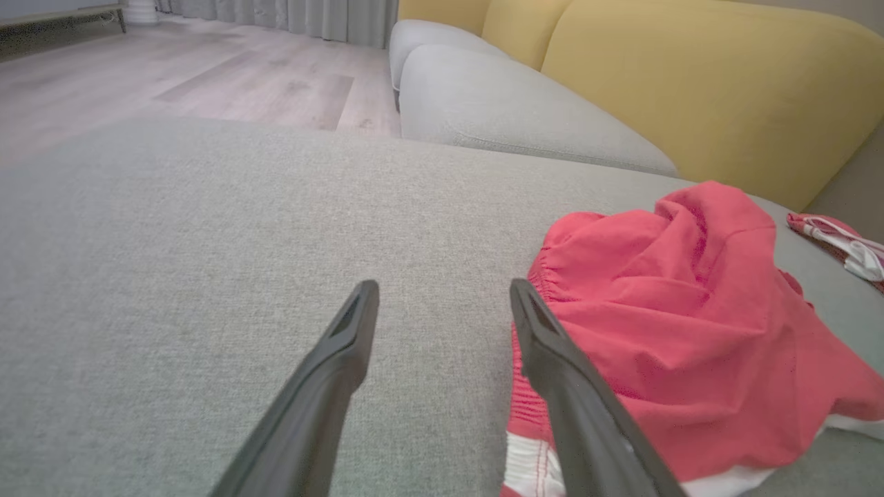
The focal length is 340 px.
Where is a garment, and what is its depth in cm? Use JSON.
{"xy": [676, 345], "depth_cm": 15.6}
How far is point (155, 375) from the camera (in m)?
0.145
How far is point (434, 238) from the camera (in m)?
0.249
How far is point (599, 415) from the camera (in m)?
0.063
